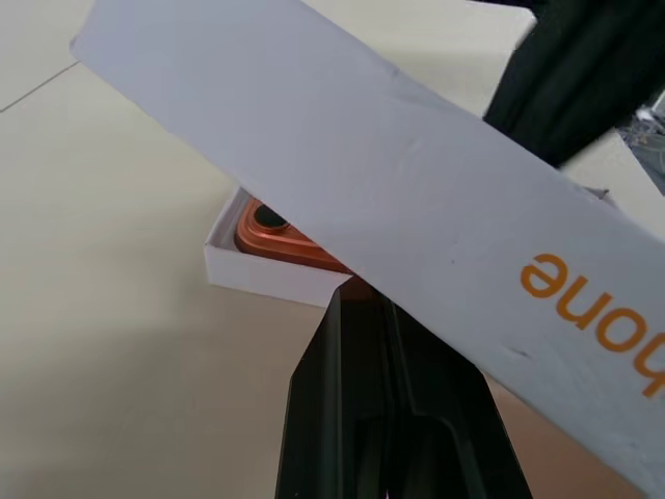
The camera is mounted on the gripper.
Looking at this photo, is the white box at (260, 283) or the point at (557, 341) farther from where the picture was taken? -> white box at (260, 283)
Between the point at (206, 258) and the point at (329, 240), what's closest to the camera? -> point at (329, 240)
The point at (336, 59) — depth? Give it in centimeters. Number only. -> 6.3
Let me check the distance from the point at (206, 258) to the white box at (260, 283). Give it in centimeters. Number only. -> 2.1
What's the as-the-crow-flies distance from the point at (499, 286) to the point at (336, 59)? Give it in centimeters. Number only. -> 4.3
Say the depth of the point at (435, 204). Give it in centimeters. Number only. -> 6.2
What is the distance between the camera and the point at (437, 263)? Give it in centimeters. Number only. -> 6.2
